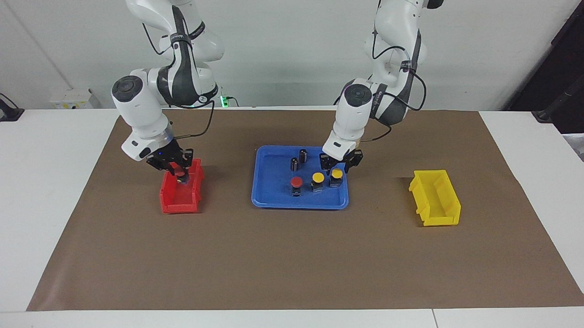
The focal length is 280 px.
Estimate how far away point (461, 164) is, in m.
1.085
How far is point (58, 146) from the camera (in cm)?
109.4
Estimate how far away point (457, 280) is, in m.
0.833
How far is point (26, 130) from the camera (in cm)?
115.2
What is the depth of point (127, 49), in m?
1.657
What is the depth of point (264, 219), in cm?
93.8
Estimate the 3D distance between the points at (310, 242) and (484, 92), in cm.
191.0
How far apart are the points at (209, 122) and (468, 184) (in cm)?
104.9
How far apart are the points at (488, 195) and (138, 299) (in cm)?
119.6
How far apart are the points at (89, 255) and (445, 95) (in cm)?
224.6
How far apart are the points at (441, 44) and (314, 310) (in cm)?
170.5
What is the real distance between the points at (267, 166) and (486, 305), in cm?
80.0
